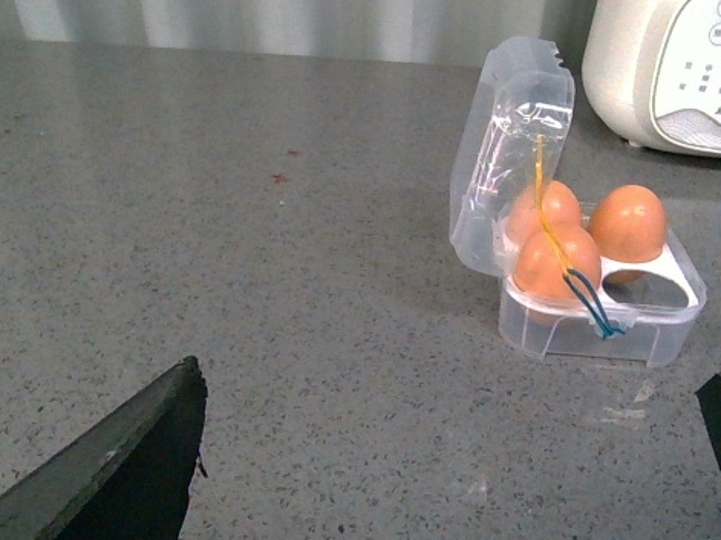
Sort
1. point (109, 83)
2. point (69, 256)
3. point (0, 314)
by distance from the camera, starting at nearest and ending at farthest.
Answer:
1. point (0, 314)
2. point (69, 256)
3. point (109, 83)

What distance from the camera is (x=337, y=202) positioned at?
0.435m

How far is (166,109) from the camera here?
581mm

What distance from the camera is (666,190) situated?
46.9 centimetres

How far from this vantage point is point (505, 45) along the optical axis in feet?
0.932

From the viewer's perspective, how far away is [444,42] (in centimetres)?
72.6

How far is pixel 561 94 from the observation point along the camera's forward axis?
24.2cm

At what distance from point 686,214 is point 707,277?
8.6cm

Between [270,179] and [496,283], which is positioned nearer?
[496,283]

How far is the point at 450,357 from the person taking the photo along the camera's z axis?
0.991ft

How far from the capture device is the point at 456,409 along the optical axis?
0.275 m

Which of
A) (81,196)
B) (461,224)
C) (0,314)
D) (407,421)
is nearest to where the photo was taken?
(407,421)

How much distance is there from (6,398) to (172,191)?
0.200m

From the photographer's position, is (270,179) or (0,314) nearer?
(0,314)

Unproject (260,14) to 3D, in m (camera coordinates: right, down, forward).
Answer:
(-0.118, -0.305, 0.726)

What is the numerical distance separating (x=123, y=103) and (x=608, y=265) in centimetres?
47.7

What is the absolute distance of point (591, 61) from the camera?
555 millimetres

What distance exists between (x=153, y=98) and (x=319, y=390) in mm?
433

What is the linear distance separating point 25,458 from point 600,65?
51.2cm

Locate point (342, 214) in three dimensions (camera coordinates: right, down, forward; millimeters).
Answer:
(-12, -38, 420)

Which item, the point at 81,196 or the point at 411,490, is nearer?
the point at 411,490

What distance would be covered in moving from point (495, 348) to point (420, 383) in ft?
0.156

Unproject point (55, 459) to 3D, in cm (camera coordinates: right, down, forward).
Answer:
(-3.7, 2.3, 7.8)
